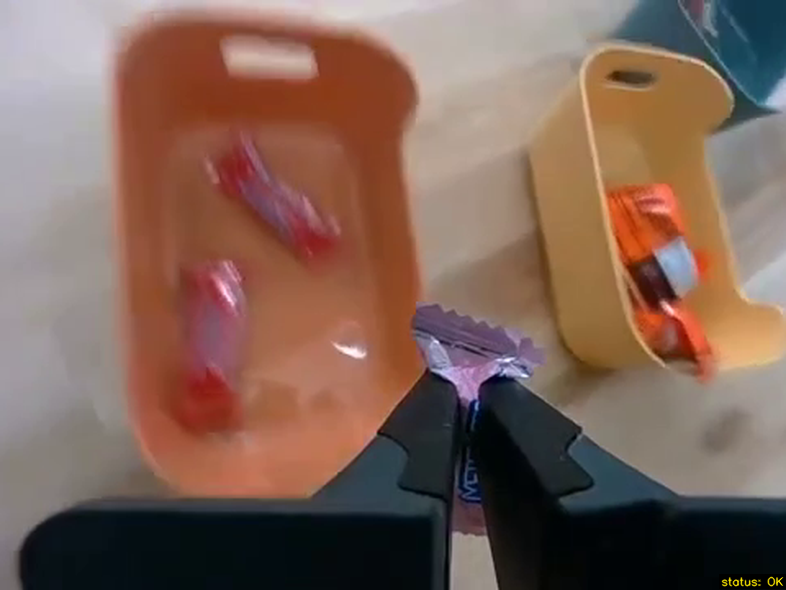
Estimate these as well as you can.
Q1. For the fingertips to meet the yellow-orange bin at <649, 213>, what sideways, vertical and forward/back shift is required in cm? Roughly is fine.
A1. Move the gripper 11 cm to the right, 0 cm up and 17 cm forward.

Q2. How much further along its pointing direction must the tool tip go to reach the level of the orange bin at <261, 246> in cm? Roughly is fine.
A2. Roughly 12 cm ahead of the tips.

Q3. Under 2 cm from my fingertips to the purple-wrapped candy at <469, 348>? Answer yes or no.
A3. yes

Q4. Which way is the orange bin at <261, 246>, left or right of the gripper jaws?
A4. Confirmed: left.

